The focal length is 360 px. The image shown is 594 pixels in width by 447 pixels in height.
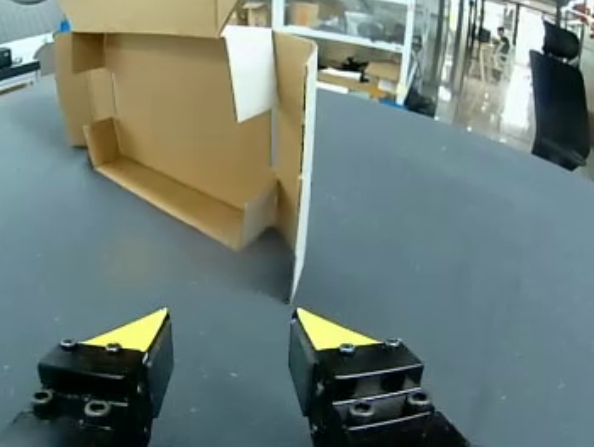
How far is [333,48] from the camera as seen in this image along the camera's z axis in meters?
2.832

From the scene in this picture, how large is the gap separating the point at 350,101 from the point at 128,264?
491mm

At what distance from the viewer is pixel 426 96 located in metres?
2.468

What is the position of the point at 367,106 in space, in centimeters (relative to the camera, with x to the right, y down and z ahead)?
(12.3, -19.3, 57.3)

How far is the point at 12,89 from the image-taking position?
99.3 cm

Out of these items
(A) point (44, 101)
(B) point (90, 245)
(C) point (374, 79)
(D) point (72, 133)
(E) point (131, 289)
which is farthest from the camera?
(C) point (374, 79)

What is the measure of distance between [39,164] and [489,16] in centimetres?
531.0

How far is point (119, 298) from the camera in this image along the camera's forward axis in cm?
18.4

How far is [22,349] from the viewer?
0.453 ft

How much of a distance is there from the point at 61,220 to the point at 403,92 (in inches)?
102.70

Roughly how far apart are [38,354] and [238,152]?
7.16 inches

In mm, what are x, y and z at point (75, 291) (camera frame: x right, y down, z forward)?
(-129, 44, 180)

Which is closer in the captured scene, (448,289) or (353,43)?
(448,289)

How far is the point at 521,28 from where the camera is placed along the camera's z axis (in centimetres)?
361.0

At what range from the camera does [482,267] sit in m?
0.242

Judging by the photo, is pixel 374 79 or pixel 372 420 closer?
pixel 372 420

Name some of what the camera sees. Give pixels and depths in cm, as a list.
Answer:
- box (182, 104): 25.1 cm

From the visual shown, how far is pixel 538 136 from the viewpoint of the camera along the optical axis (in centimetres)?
123.6
